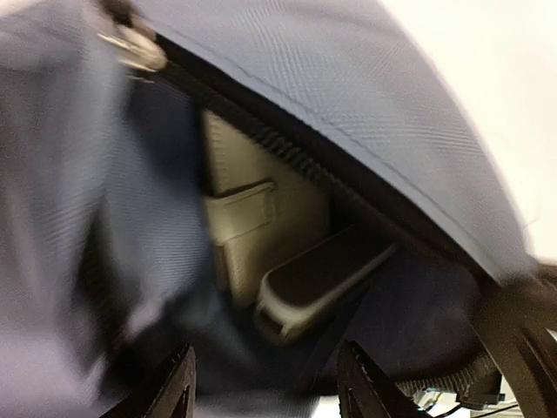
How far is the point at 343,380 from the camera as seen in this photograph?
0.088 metres

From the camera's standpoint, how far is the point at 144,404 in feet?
0.178

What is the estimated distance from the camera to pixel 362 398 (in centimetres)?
7.1
